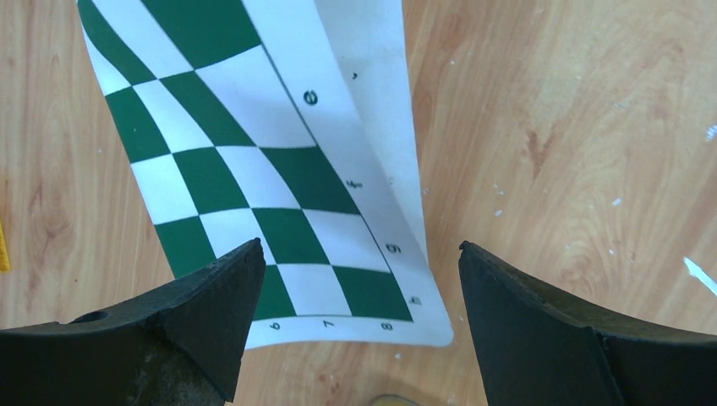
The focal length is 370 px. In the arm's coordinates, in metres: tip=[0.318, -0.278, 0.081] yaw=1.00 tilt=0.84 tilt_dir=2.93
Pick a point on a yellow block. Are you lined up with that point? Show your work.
Yellow block: pixel (3, 245)
Where the gripper would land if lowered straight down: (399, 226)
Gap right in the image ≈ -0.375 m
Gap up in the image ≈ -0.046 m
Image right, in the arm's axes = (cos(yaw), sin(yaw)) = (cos(1.00), sin(1.00)) = (0.540, 0.841)
Image up, in the arm's axes = (-sin(yaw), cos(yaw)) = (-0.841, 0.540)
Move = gap right × image right + gap up × image up = -0.375 × (0.540, 0.841) + (-0.046) × (-0.841, 0.540) = (-0.164, -0.340) m
New position = tip + move = (0.318, -0.278) + (-0.164, -0.340) = (0.154, -0.618) m
Length of the move = √((-0.164)² + (-0.340)²) = 0.377 m
Lined up (within 0.02 m)? 0.377 ≥ 0.02, so no
